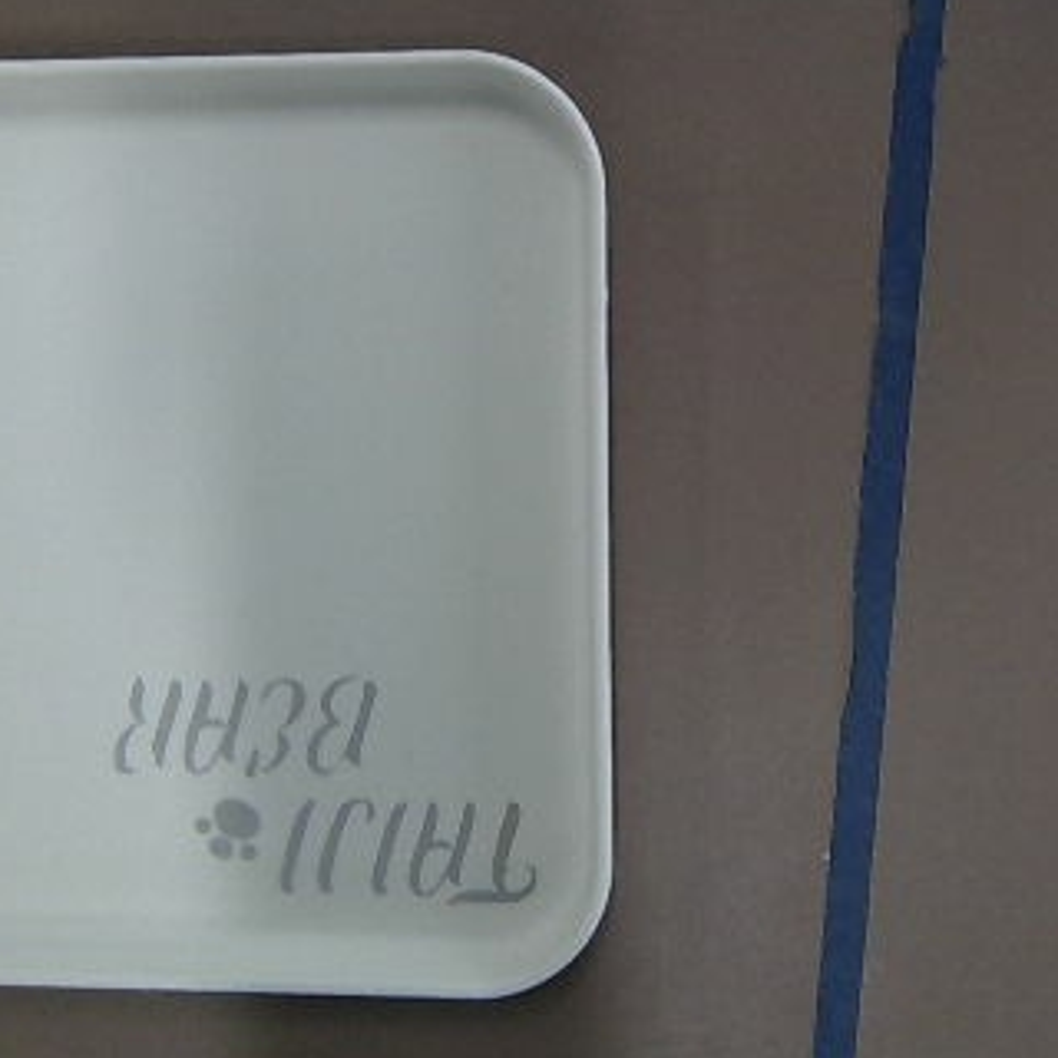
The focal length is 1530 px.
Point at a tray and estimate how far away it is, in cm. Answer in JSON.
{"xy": [104, 438], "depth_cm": 37.4}
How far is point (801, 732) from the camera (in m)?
0.365
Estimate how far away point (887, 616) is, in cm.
36.3
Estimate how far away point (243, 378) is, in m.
0.371
